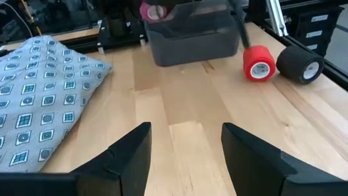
> whether the pink roll at column 153, row 11 is farther from the viewer than point column 251, row 145
Answer in JSON.
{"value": true}
> whether point column 103, row 164 is farther from the viewer than point column 197, row 45
Answer in JSON.
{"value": false}
> whether point column 83, row 145 is farther from the viewer than point column 119, row 79
Answer in JSON.
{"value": false}
> whether point column 327, row 139 is farther from the viewer than point column 146, row 153
Answer in JSON.
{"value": true}
> Point column 146, row 153 from the pink roll at column 153, row 11, distance (centimeters)? Answer in JSON.
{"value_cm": 34.9}
> Distance, point column 103, row 164 to point column 119, row 79 (centimeters)? Answer in JSON.
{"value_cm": 39.8}
